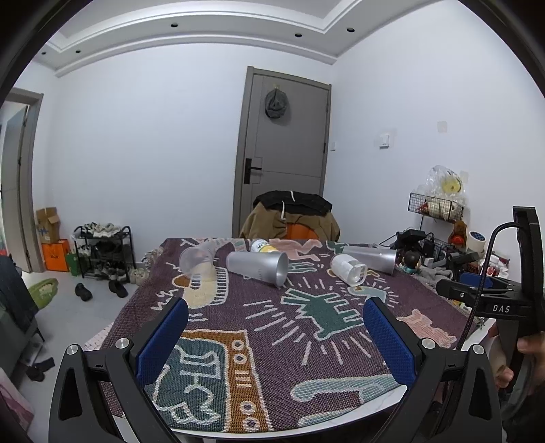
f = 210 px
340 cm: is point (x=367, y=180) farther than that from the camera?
No
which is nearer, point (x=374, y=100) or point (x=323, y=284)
Point (x=323, y=284)
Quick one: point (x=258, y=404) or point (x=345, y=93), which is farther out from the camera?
Point (x=345, y=93)
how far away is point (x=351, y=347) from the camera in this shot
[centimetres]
31.3 cm
